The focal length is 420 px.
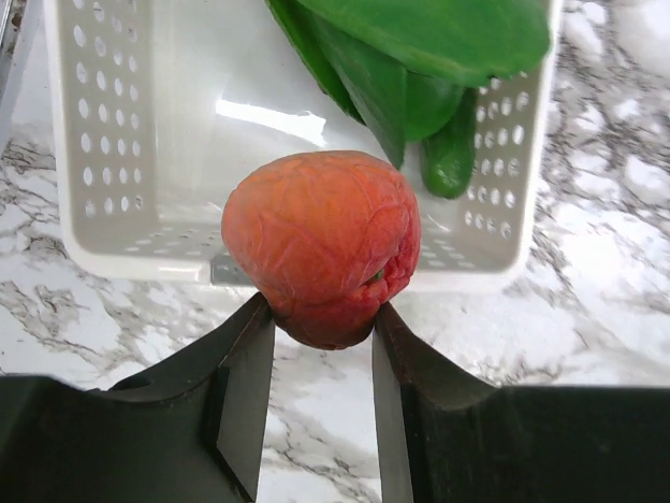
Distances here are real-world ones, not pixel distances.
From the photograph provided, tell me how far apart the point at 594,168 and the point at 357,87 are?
0.637ft

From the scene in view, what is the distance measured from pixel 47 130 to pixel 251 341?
0.781 feet

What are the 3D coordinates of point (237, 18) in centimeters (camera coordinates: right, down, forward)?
(-5.6, -13.4, 24.3)

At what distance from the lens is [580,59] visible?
255mm

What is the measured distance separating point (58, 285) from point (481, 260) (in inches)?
10.36

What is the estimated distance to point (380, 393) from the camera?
10.6cm

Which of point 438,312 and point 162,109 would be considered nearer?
point 162,109

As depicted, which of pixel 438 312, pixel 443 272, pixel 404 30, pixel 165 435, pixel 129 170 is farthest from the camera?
pixel 438 312

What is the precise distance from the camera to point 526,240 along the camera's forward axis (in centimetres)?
19.0

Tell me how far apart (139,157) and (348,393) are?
0.662ft

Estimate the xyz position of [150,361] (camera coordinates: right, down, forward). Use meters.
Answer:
(-0.125, 0.075, 0.285)

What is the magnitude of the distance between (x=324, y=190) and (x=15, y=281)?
0.264m

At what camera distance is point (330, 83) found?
0.574 feet

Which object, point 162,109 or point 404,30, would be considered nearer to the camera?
point 404,30

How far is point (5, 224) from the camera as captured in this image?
266 millimetres

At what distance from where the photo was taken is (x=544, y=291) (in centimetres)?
28.2

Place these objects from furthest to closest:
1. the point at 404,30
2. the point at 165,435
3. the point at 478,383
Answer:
the point at 404,30, the point at 478,383, the point at 165,435

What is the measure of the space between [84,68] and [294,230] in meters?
0.145

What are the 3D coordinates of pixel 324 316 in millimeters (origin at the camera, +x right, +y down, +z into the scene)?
(-3, 19, 125)

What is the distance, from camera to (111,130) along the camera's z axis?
0.210m

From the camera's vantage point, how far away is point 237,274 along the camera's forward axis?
18.4cm

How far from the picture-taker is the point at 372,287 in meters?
0.125

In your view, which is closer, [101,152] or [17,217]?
[101,152]
